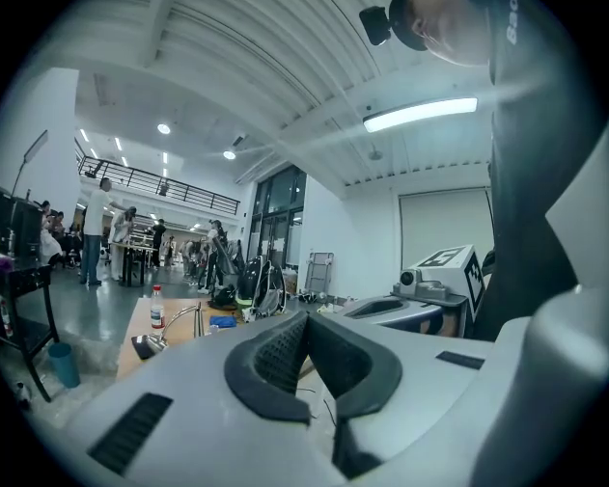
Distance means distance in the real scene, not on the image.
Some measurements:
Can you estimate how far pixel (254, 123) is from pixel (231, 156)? 4.50m
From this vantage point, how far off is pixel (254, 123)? 1.36m
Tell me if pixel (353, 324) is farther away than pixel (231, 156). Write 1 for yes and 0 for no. 0
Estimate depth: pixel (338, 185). 2.88m
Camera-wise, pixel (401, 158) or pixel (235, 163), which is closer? pixel (401, 158)
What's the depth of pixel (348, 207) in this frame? 3.06m
